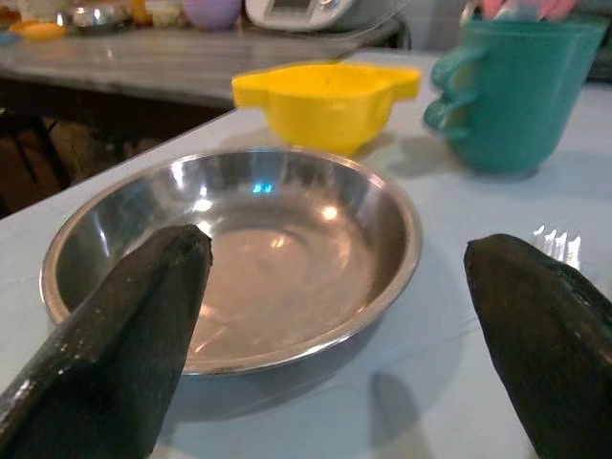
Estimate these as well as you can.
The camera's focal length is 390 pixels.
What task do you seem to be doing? Possibly reaching for a metal bowl.
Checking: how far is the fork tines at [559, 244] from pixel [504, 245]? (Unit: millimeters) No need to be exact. 149
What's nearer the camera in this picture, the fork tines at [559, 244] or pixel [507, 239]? pixel [507, 239]
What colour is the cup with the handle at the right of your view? The cup is green, leaning towards teal.
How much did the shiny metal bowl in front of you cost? Can't tell from the photo.
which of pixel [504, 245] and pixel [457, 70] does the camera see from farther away pixel [457, 70]
